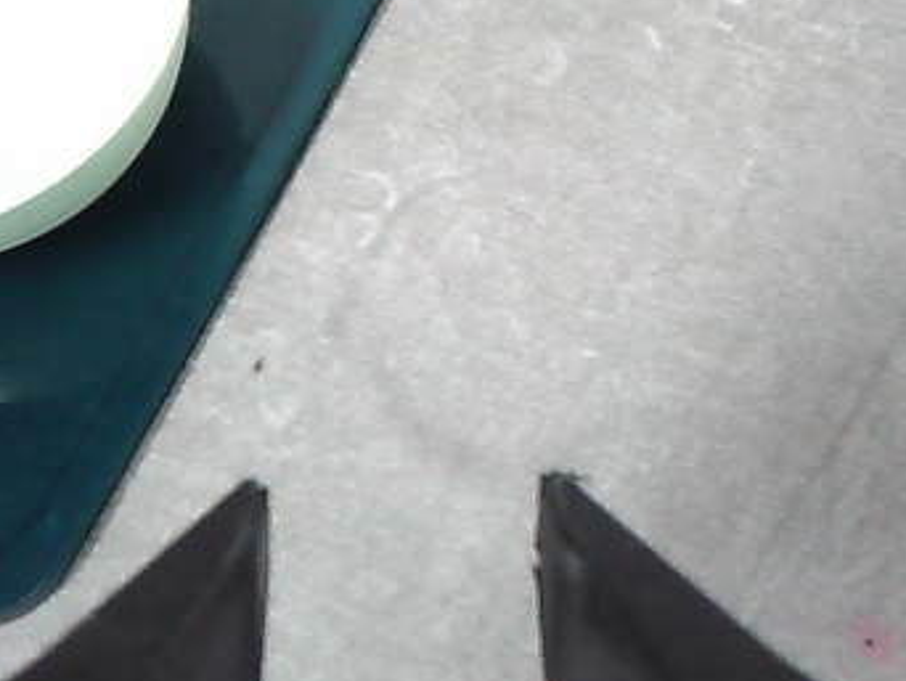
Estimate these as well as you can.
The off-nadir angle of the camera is 18°.
